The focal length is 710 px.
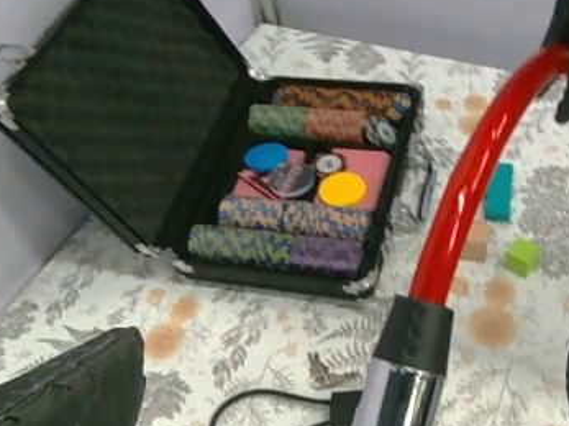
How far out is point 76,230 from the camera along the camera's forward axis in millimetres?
829

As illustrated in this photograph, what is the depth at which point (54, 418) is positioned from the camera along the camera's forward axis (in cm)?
11.0

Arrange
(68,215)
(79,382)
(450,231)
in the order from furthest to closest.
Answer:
(68,215)
(450,231)
(79,382)

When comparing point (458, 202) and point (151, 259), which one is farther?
point (151, 259)

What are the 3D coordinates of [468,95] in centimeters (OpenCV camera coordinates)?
(22.8, -14.4, 86.1)

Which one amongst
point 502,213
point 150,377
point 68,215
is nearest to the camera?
point 150,377

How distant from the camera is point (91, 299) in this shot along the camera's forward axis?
747 mm

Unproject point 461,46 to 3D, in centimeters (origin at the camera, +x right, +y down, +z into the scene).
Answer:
(23.7, -22.1, 93.2)

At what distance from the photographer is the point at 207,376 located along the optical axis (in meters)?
0.658

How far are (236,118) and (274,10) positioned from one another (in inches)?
10.83

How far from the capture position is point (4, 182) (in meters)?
0.741

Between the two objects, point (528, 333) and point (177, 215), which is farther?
point (177, 215)

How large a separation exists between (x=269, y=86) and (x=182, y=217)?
0.729 feet

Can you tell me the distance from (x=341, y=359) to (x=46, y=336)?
0.301m

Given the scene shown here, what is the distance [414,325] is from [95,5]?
60.8 centimetres

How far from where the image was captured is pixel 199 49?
84.2cm

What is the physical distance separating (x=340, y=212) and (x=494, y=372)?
21.7 cm

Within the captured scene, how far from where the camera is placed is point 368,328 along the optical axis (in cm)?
66.0

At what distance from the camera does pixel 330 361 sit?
644 millimetres

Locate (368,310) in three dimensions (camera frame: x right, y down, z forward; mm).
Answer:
(82, 95, 674)

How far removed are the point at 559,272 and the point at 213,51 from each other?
1.555 ft

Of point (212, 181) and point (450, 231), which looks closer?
point (450, 231)

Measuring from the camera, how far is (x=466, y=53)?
0.936m
